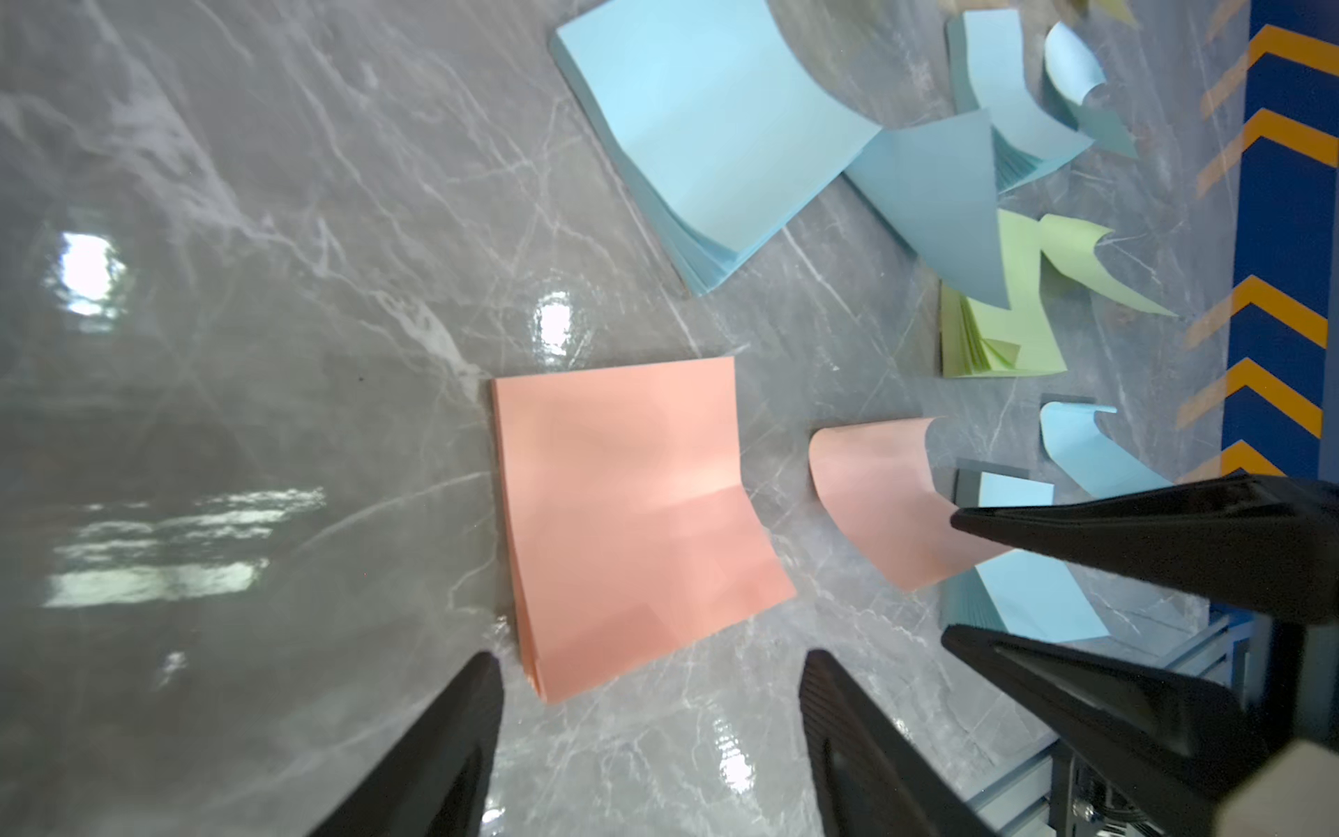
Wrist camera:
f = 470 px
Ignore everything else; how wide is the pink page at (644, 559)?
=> About 77 millimetres across.
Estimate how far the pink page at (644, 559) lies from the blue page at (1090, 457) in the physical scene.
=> 311 millimetres
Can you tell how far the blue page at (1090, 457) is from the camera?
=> Looks like 287 millimetres.
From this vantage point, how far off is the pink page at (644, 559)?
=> Around 134 millimetres.
